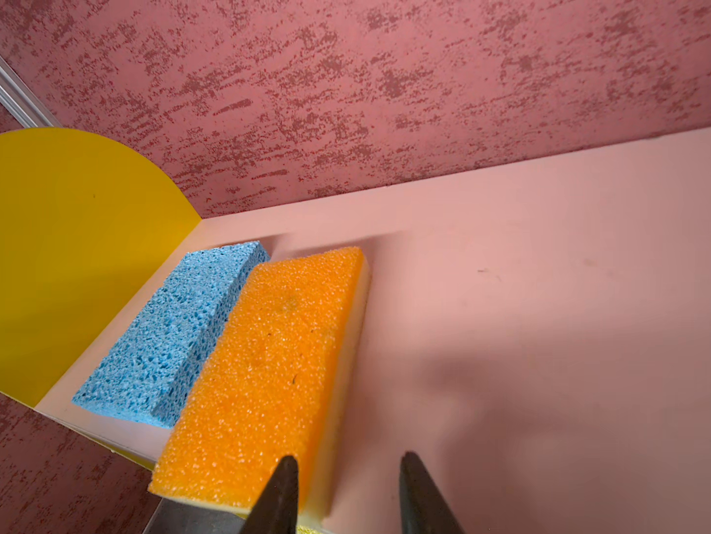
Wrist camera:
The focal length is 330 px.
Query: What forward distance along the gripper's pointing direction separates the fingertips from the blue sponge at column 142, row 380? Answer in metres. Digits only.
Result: 0.075
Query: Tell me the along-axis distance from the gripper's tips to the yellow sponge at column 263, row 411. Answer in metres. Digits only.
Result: 0.031
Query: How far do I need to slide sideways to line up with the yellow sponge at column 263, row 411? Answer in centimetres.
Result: left by 2.9
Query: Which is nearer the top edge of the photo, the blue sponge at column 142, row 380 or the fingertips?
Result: the blue sponge at column 142, row 380
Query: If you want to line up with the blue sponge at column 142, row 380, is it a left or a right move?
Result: left
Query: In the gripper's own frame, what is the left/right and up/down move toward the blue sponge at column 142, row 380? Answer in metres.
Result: left by 0.105 / down by 0.034
